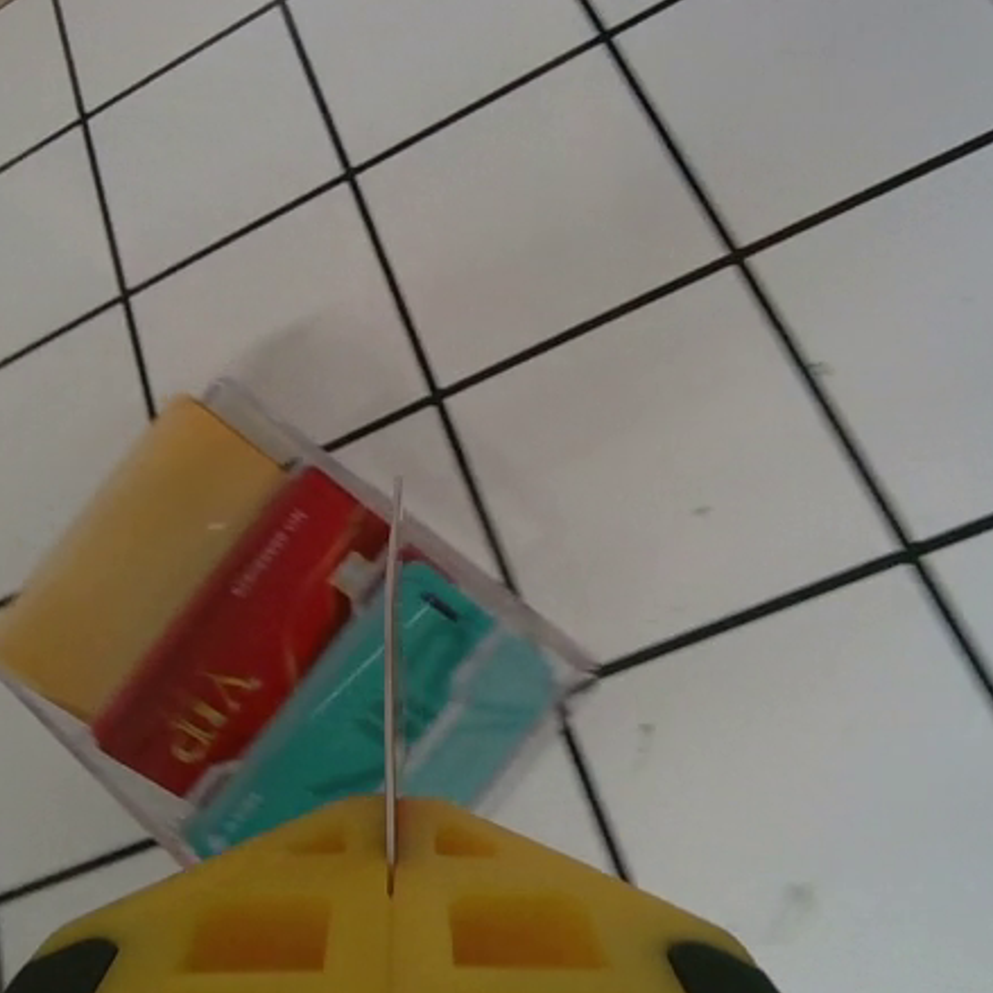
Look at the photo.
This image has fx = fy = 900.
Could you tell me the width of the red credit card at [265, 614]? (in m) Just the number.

0.034

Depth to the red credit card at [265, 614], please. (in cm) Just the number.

22.8

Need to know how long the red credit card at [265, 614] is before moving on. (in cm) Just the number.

8.9

